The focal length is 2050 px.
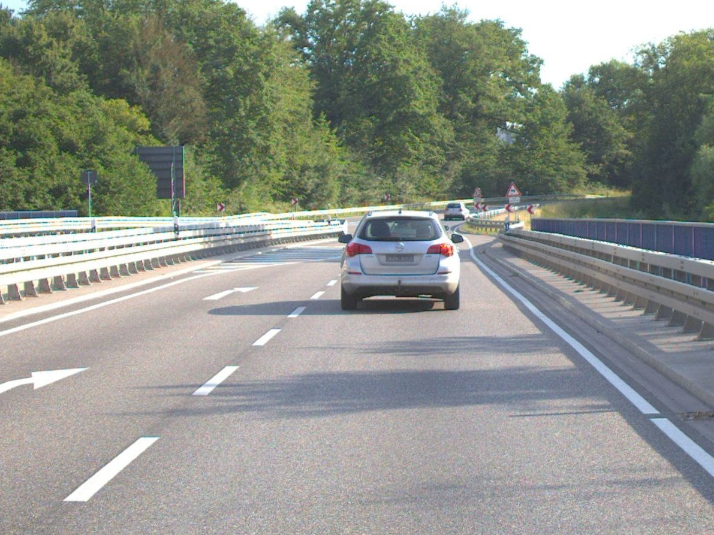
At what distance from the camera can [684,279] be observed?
2310 centimetres

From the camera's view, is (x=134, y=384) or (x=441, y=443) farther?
(x=134, y=384)

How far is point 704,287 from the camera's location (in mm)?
21482

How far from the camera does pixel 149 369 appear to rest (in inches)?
701

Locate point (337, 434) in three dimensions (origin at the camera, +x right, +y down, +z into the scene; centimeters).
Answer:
(-12, 107, 1328)

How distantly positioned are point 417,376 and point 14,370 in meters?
3.53

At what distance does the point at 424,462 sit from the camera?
12005 mm

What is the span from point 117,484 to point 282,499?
1.08m

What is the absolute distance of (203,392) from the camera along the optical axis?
16089mm

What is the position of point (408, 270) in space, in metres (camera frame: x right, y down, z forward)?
(0.73, 0.04, 29.10)

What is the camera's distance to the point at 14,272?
3133 cm

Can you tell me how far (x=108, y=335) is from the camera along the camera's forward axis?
22.1 metres

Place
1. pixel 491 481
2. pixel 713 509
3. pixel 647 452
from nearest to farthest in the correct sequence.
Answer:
pixel 713 509 < pixel 491 481 < pixel 647 452

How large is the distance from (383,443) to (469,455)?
83 centimetres

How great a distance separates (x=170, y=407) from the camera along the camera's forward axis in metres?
15.0

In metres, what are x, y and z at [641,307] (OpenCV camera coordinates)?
(3.59, 0.50, 25.81)

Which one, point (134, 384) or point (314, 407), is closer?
point (314, 407)

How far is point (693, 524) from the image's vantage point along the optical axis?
9883 millimetres

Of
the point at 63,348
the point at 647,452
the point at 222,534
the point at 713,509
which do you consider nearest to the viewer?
the point at 222,534

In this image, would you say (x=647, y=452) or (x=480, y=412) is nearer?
(x=647, y=452)

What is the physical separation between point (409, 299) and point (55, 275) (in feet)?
24.5

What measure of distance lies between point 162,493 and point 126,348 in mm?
9720

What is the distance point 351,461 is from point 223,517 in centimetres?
217
